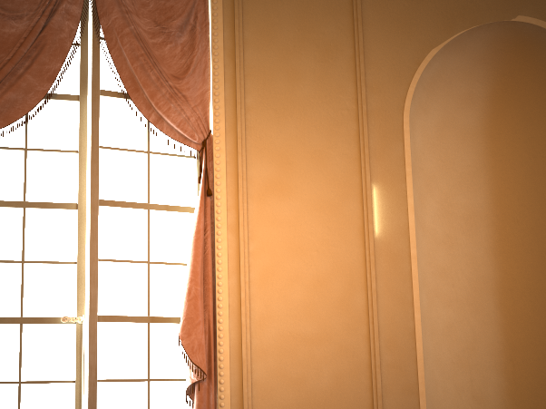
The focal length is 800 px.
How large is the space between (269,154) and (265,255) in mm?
552

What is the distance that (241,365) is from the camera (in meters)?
4.08

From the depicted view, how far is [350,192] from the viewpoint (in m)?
4.28

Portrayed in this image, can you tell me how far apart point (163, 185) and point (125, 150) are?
28 cm

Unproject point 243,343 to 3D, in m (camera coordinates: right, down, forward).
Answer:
(-0.15, 0.71, 4.09)

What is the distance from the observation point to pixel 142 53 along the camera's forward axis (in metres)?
4.43

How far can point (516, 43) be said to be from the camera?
4415mm

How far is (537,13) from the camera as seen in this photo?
4.22 metres

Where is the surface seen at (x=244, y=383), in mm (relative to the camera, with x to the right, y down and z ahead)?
(-145, 908, 4038)

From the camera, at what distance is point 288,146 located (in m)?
4.37

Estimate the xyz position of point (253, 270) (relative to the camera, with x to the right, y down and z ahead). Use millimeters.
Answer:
(-103, 348, 4203)

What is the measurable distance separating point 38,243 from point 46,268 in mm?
144

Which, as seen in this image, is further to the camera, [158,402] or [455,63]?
[455,63]

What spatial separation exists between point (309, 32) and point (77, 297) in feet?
6.30

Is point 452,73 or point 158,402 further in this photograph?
point 452,73

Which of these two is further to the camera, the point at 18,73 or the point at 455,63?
the point at 455,63

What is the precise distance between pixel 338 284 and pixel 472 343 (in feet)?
2.69

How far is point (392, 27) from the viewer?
4.46 meters

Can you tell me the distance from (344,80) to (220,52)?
0.70 metres

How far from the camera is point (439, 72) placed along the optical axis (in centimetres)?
449

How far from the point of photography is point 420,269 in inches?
164
